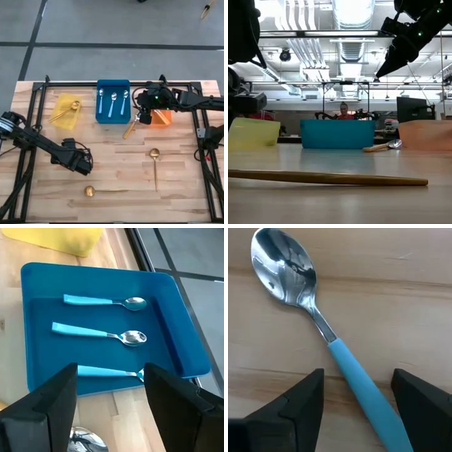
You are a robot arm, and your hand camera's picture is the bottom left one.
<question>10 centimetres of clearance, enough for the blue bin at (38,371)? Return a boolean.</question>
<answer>False</answer>
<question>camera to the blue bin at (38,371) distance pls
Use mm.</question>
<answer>280</answer>
